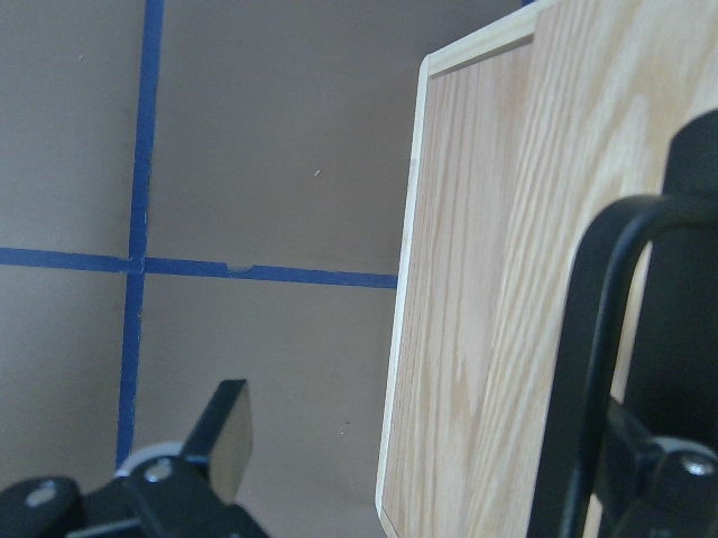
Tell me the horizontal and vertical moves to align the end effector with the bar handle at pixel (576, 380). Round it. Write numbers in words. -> Right: four centimetres; up: two centimetres
